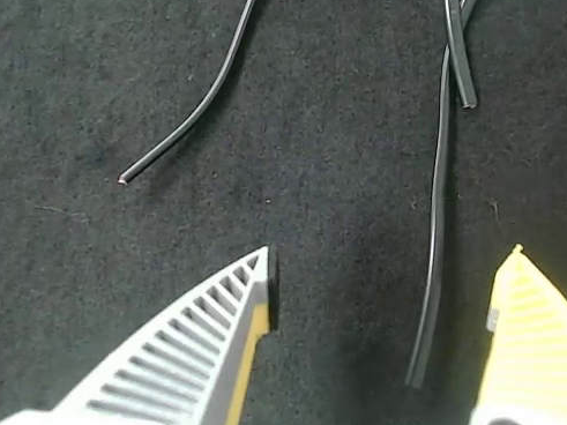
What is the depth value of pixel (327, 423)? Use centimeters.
15.1 cm
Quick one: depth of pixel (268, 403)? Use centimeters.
15.4 cm
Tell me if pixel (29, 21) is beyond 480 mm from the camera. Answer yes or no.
no
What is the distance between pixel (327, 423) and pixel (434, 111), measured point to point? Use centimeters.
9.9 cm
